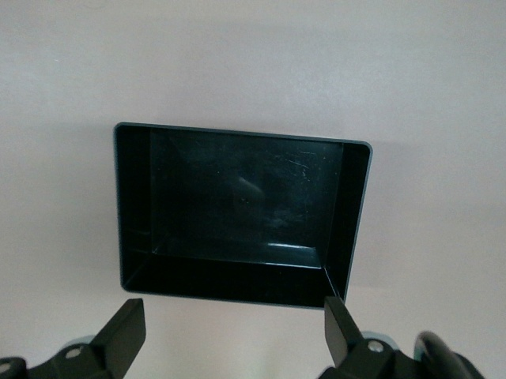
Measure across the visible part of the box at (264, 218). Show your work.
Real size ≈ 32.4 cm
Opposite edges: (118, 206), (357, 226)
Size in pixels = √((357 - 118)² + (226 - 206)²) = 240 px
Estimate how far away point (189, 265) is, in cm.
51.2
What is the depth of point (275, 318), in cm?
56.4
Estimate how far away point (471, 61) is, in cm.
43.4
